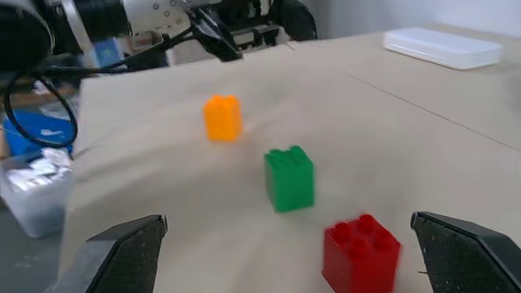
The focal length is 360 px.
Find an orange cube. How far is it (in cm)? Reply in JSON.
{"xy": [222, 118], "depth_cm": 37.6}
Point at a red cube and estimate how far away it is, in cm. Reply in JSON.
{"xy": [362, 252], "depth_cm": 18.2}
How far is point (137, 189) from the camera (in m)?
0.32
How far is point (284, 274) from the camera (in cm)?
22.6
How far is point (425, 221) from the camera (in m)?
0.10
